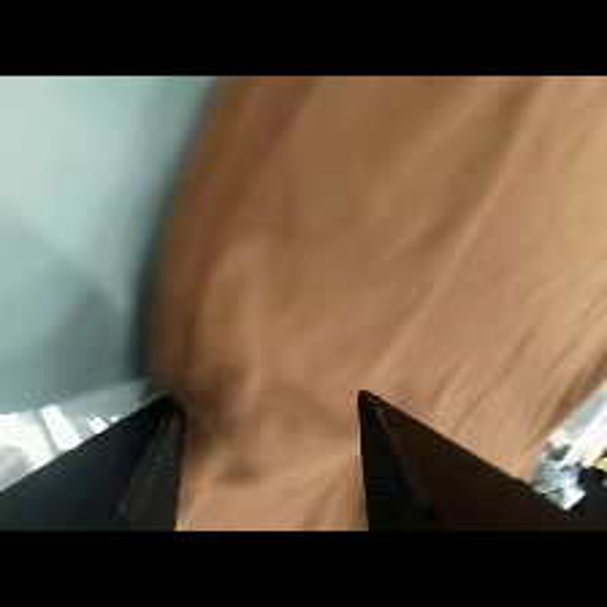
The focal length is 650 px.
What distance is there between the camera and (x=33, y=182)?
0.366 feet

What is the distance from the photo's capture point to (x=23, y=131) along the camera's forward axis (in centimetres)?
10.6

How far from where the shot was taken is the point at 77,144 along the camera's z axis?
0.370 feet

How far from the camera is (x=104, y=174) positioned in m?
0.120

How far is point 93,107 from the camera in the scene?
11.1 centimetres

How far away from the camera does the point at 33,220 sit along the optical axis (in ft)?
0.379

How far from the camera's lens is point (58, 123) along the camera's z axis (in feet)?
0.357

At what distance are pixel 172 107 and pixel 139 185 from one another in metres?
0.016

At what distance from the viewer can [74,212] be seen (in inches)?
4.72

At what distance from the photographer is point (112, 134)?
11.6 centimetres

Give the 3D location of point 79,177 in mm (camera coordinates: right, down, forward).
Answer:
(-36, -25, 117)

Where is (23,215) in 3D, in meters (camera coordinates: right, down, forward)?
(-0.045, -0.017, 0.114)

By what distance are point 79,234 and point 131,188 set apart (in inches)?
0.52

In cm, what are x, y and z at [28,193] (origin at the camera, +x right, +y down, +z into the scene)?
(-4.4, -2.1, 11.2)
